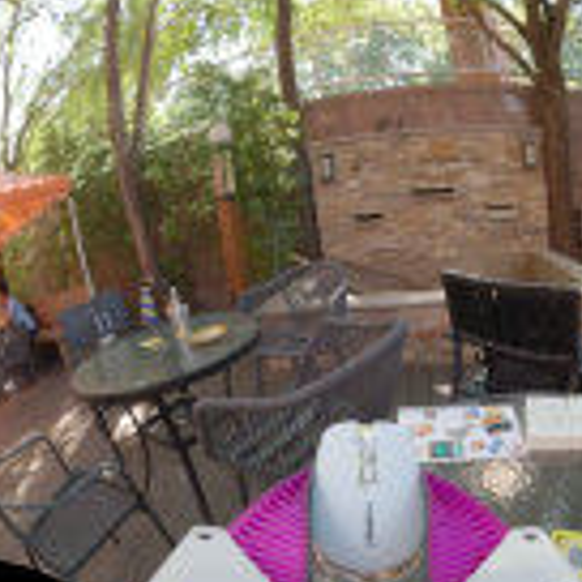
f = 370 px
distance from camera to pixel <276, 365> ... 2.72m
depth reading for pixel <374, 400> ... 0.86m
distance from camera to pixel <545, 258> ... 3.00m
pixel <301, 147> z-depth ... 3.98m
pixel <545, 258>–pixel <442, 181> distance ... 1.38m
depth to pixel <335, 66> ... 3.96m
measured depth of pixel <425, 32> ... 3.51m
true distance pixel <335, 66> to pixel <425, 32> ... 1.19m
